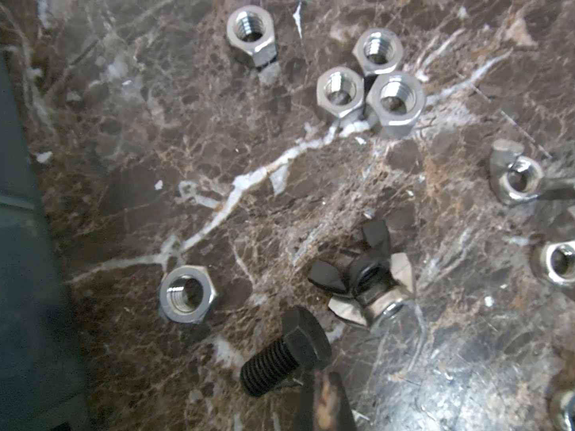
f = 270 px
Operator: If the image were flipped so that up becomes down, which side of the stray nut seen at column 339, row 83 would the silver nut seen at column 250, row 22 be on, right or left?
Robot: left
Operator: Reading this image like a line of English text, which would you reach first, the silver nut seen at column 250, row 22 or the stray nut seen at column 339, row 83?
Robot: the silver nut
